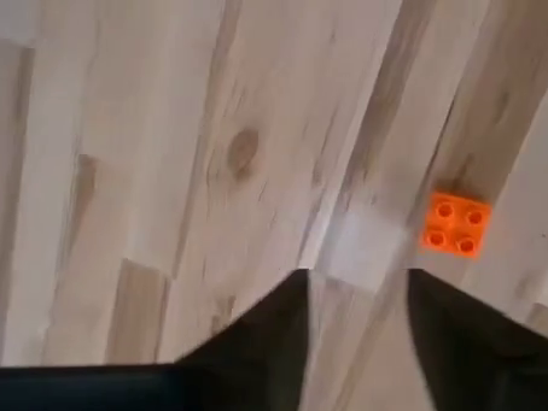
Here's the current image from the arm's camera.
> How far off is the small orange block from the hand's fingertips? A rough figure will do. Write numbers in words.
five inches
